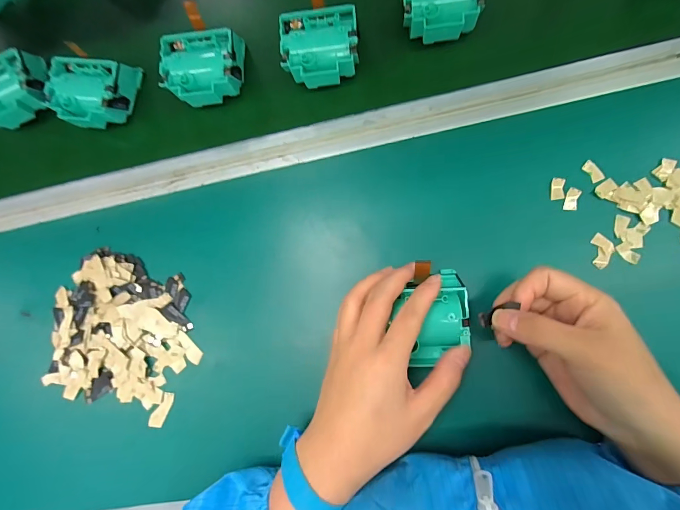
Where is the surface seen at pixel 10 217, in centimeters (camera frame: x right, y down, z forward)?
(-36.5, -4.2, 39.5)

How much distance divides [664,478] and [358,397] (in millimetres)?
218

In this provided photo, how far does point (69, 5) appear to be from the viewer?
427 mm

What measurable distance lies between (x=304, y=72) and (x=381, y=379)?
0.285m

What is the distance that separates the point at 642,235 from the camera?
305 millimetres

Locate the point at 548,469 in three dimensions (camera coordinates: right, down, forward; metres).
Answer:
(0.132, 0.136, 0.226)

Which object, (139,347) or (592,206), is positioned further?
(139,347)

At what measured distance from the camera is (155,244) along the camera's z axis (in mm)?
372

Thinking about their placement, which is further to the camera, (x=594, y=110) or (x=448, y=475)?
(x=594, y=110)

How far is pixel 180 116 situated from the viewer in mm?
387

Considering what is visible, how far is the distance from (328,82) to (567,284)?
0.907 feet

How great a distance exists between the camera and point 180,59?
1.168 ft

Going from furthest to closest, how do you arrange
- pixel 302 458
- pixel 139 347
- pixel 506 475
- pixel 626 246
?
pixel 139 347 → pixel 626 246 → pixel 302 458 → pixel 506 475

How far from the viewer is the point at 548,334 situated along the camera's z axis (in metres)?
0.234

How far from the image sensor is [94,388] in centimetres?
35.9

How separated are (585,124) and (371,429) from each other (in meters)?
0.322

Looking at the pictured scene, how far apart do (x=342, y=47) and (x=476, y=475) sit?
360mm

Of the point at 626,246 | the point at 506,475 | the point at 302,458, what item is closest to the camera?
the point at 506,475

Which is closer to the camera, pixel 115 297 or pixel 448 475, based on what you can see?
pixel 448 475

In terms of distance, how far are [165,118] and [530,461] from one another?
45.9 cm

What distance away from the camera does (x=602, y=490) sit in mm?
210

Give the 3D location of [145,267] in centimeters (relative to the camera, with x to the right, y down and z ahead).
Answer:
(-20.2, 1.3, 36.9)

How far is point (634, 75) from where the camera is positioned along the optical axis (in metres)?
0.323
